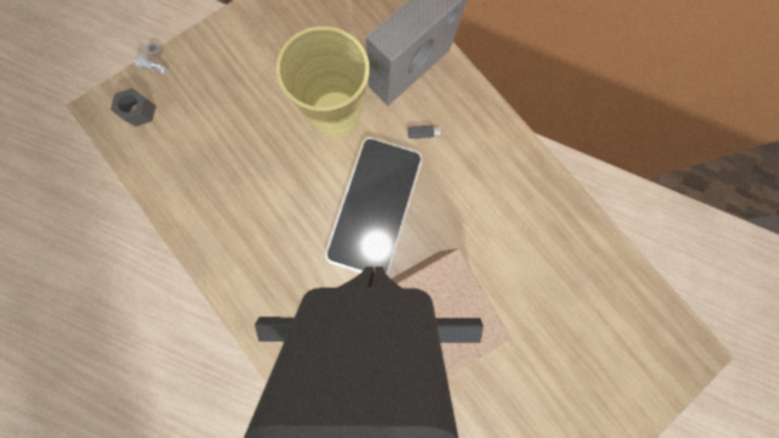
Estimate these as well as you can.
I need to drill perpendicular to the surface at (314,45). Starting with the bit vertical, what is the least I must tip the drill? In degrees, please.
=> 81
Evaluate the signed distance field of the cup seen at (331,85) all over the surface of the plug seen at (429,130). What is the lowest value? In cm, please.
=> 5.4
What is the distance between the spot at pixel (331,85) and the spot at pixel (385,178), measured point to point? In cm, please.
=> 12.0
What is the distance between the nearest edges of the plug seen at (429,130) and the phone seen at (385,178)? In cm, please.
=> 1.4
